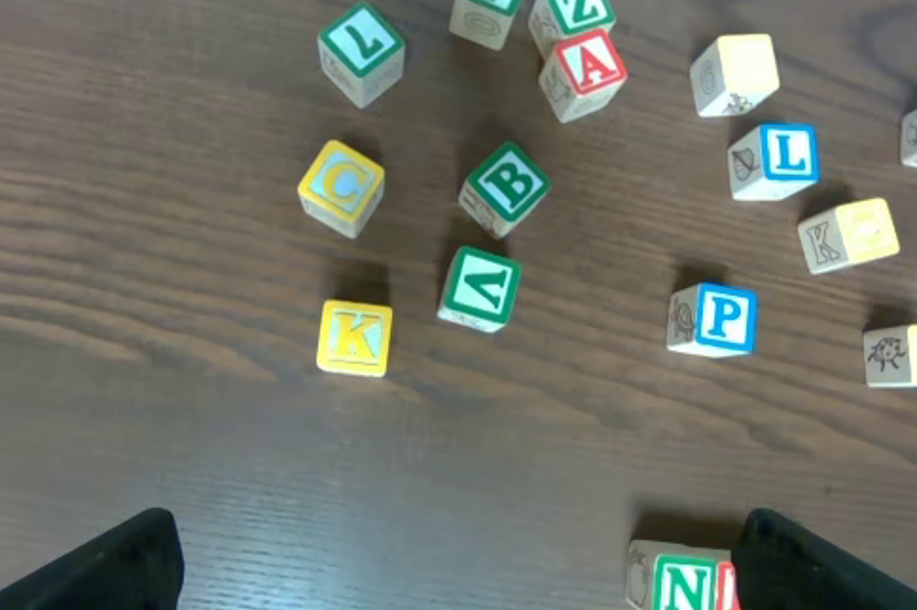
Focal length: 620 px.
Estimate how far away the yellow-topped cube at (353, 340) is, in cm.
27.1
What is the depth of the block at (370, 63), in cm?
27.6
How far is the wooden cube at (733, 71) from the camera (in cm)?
31.8
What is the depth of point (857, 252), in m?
0.31
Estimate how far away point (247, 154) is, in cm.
30.2
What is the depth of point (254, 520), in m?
0.28
